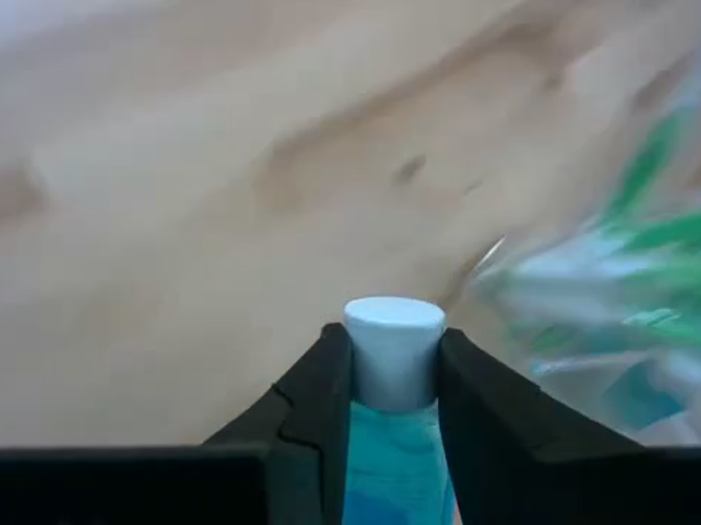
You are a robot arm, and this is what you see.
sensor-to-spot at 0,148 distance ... 19.7 cm
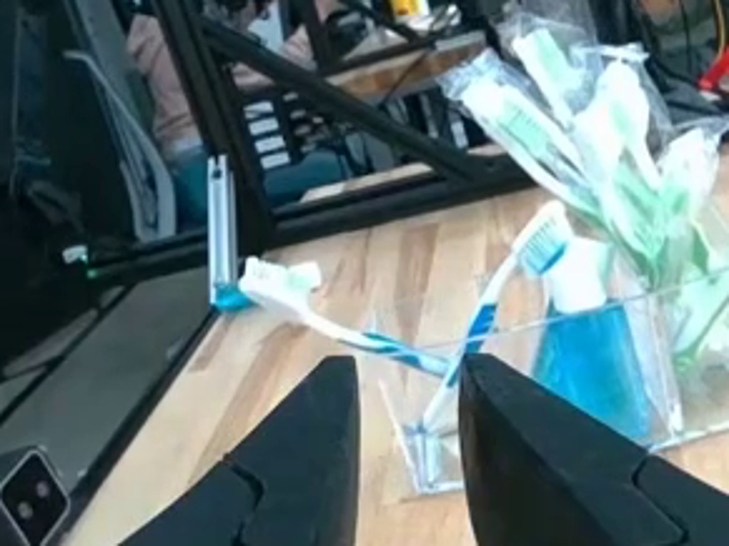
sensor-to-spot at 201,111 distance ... 78.0 cm
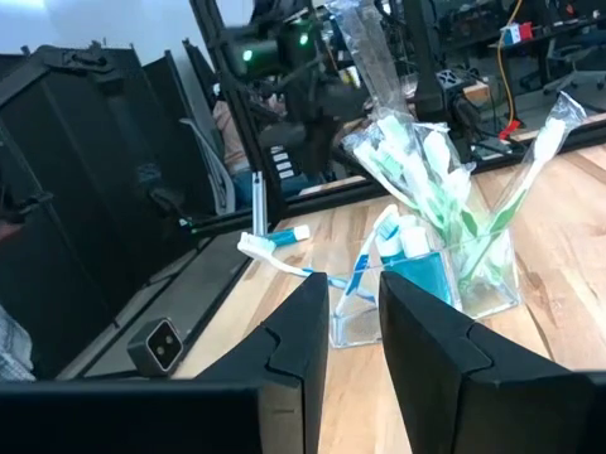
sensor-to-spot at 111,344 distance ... 249.6 cm
